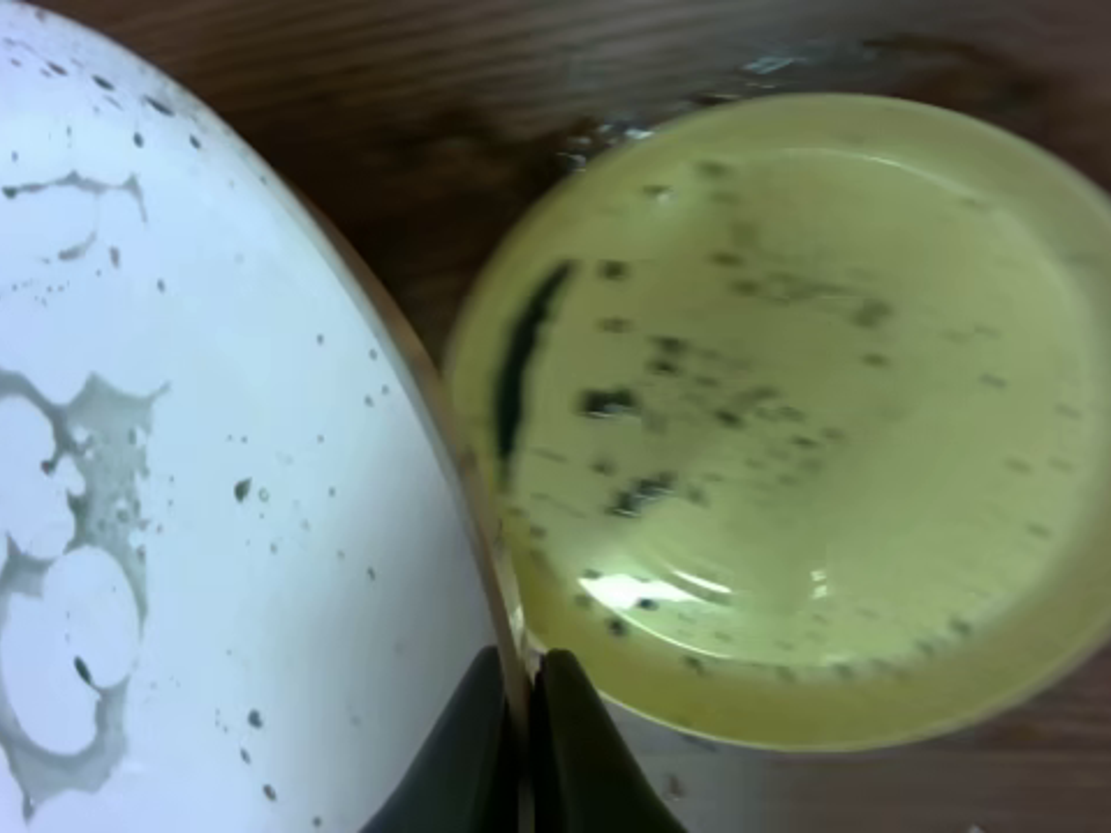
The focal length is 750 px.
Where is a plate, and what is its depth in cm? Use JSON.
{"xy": [825, 366], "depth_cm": 20.1}
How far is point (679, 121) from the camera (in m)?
0.187
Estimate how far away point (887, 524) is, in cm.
20.5
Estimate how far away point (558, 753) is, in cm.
6.6
